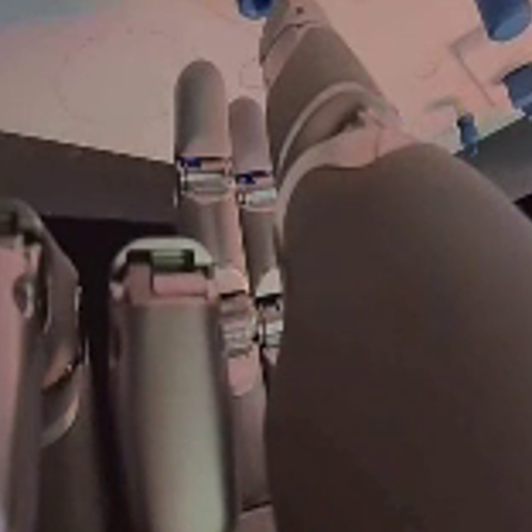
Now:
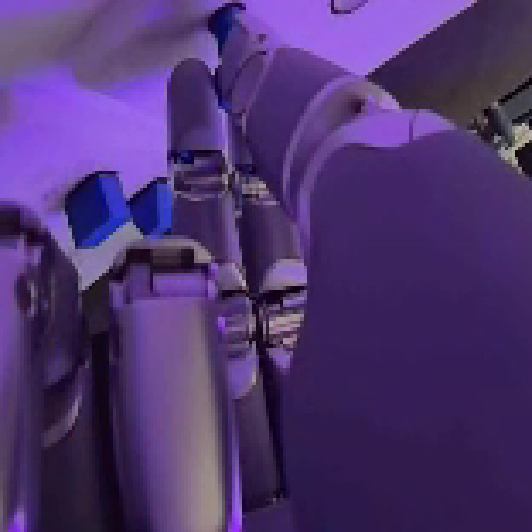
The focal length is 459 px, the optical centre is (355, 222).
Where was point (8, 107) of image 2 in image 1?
out of view
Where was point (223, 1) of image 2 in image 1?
out of view
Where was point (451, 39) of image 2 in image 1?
out of view
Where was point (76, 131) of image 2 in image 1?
out of view
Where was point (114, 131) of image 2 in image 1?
out of view
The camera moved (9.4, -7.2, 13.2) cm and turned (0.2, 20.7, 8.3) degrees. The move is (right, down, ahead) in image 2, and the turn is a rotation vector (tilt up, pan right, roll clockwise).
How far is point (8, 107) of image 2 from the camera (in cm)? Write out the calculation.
Same point in image 1: out of view, so can't triangulate
Depth by eye ≈ 10.7 cm
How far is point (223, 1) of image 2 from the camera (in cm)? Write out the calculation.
Same point in image 1: out of view, so can't triangulate
Depth by eye ≈ 12.4 cm
